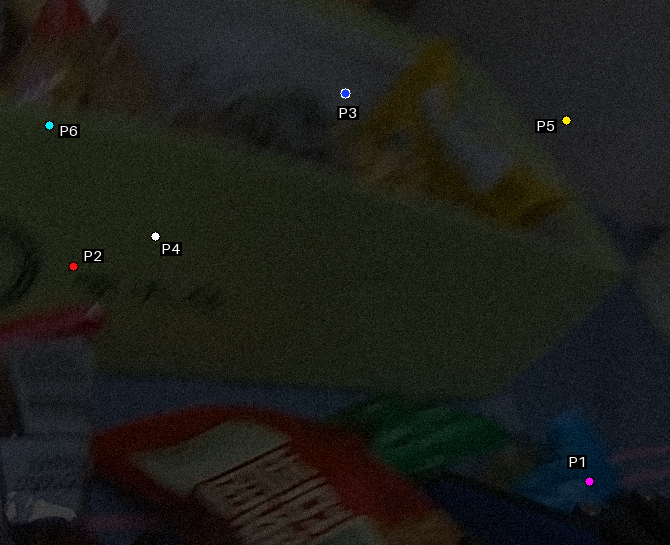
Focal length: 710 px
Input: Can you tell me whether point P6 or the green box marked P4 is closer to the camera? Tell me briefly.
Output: That would be point P6.
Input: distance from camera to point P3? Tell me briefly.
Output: 35.8 cm or so.
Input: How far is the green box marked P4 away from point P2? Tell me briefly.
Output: It's about 2.4 cm.
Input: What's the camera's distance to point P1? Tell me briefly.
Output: About 22.9 cm from the camera.
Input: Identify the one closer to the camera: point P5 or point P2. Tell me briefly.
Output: The nearer one is point P2.
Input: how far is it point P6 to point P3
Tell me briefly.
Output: roughly 23.2 cm
